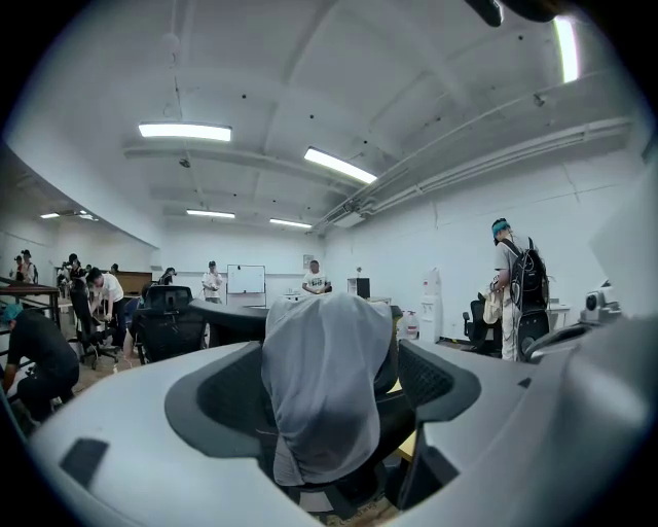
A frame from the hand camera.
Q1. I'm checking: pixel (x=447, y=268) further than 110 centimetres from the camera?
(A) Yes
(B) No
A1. (A) Yes

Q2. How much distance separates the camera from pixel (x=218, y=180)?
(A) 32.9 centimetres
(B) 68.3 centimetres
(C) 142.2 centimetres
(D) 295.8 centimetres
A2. (D) 295.8 centimetres

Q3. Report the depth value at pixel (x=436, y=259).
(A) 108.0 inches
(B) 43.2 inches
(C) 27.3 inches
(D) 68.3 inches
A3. (A) 108.0 inches

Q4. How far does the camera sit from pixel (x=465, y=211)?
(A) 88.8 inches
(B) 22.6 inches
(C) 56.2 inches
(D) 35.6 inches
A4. (A) 88.8 inches

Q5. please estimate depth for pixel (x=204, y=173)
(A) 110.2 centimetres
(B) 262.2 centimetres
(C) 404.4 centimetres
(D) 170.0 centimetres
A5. (B) 262.2 centimetres

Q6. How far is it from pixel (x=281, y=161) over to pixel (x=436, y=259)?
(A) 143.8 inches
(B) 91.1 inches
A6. (A) 143.8 inches

